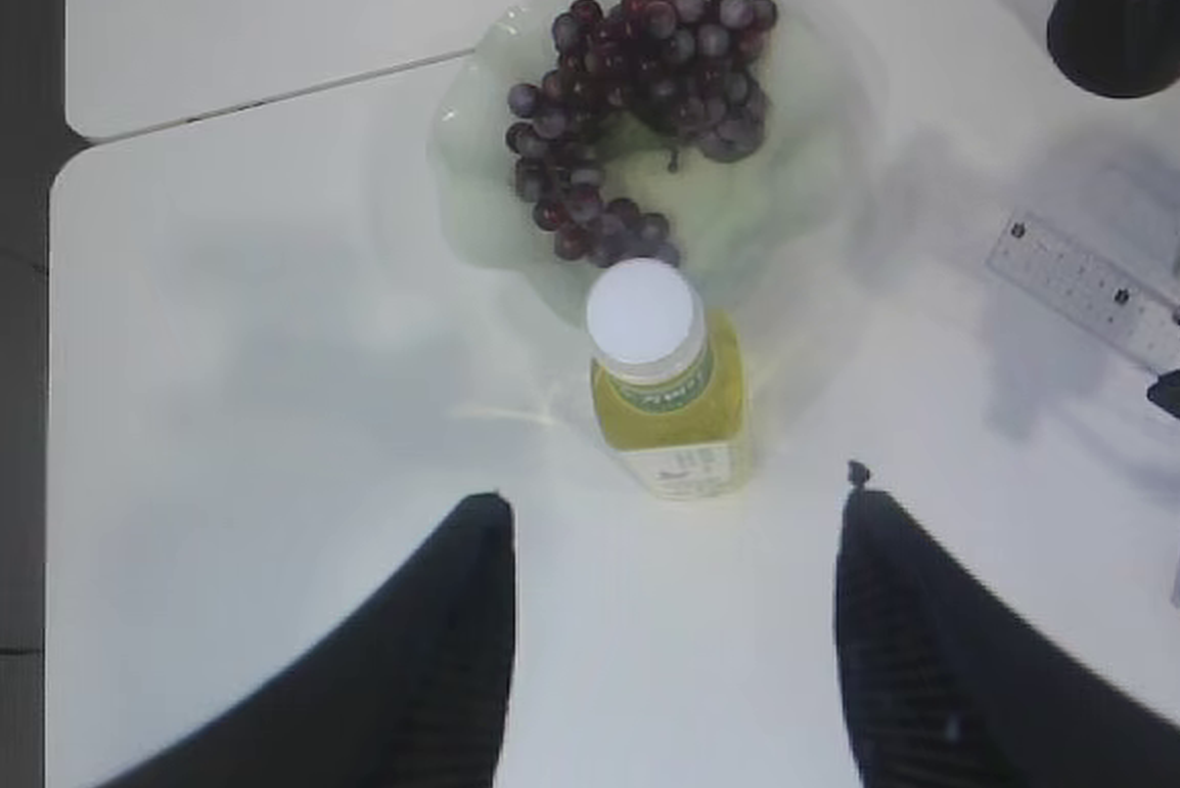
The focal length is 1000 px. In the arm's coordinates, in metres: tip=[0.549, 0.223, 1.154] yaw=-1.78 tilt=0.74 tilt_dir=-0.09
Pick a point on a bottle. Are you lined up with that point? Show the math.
Bottle: pixel (665, 369)
Spot straight below the gripper: (752, 659)
Gap right in the image ≈ -0.022 m
Gap up in the image ≈ 0.086 m
Image right, in the arm's axes = (cos(yaw), sin(yaw)) = (cos(-1.78), sin(-1.78)) = (-0.208, -0.978)
Image up, in the arm's axes = (-sin(yaw), cos(yaw)) = (0.978, -0.208)
Move = gap right · image right + gap up · image up = -0.022 · (-0.208, -0.978) + 0.086 · (0.978, -0.208) = (0.089, 0.004) m
New position = tip + move = (0.549, 0.223) + (0.089, 0.004) = (0.638, 0.227) m
Distance to move = √(0.089² + 0.004²) = 0.089 m
Lined up (within 0.02 m)? 0.089 ≥ 0.02, so no
